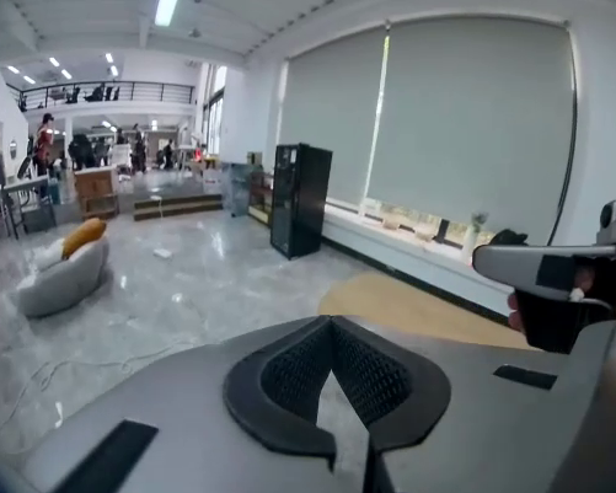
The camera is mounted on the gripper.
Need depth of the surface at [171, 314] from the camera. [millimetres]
1016 millimetres
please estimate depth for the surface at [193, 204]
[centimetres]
274 centimetres
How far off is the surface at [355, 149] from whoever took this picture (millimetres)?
1762 millimetres
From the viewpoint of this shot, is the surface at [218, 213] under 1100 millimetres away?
No
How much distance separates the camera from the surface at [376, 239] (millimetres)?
1647 millimetres
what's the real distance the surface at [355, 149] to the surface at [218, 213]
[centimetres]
224 centimetres
